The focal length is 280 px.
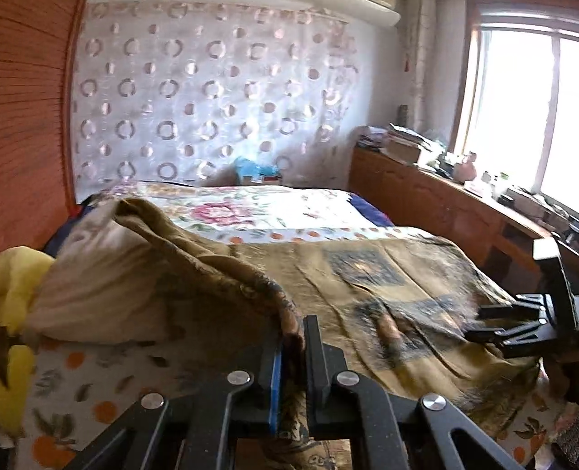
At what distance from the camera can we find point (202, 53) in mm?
1604

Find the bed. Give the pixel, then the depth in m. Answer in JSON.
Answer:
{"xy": [74, 386], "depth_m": 0.149}

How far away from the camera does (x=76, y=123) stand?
145.4 centimetres

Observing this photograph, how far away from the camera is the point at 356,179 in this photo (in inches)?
91.98

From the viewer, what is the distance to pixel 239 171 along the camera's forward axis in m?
2.003

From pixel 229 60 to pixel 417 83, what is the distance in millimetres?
1450

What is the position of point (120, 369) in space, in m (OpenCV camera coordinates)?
(-0.136, 0.105, 0.176)

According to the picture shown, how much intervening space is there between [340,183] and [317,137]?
0.471m

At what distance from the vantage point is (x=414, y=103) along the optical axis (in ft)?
6.398

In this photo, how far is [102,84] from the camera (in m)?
1.421

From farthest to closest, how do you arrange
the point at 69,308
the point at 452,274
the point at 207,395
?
the point at 452,274
the point at 69,308
the point at 207,395

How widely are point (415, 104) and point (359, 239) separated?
6.696 feet

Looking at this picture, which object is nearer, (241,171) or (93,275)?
(93,275)

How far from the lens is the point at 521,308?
27.0 cm

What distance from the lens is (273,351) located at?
86 mm

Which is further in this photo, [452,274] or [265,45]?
[265,45]

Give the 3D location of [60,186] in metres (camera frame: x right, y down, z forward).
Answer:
(-0.893, -0.210, 0.816)

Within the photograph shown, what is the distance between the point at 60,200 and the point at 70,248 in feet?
2.764
